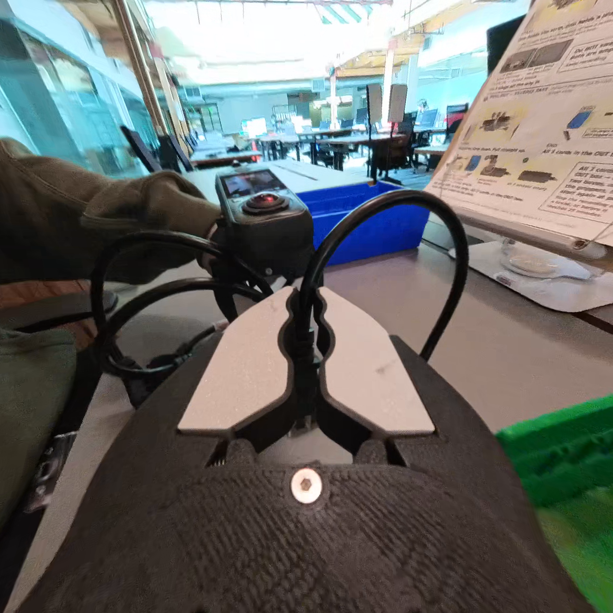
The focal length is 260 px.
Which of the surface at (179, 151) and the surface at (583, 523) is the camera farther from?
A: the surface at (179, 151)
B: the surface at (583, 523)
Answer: A
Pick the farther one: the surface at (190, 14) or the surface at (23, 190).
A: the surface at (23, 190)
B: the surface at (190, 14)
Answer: B
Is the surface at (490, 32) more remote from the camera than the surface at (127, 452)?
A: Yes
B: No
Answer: A
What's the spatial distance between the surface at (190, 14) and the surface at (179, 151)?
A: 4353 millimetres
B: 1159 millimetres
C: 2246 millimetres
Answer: A
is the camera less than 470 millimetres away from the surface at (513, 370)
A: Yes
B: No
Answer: A
